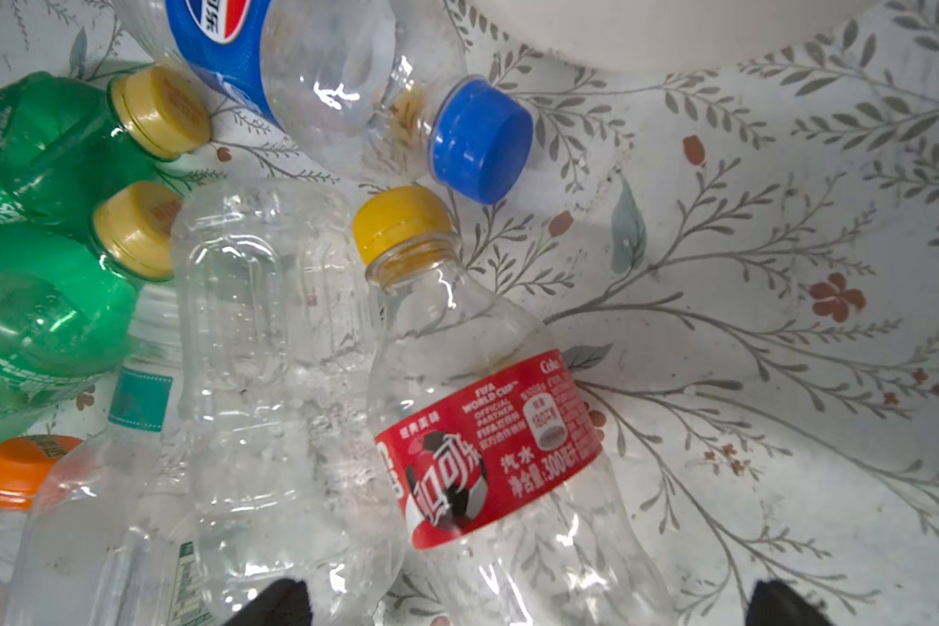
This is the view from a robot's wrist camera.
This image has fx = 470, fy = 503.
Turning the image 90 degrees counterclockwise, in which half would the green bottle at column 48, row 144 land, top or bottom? bottom
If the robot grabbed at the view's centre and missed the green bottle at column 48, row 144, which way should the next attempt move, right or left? left
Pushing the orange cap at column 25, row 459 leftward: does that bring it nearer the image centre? no
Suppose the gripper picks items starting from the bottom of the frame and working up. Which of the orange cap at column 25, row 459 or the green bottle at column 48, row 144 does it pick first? the orange cap
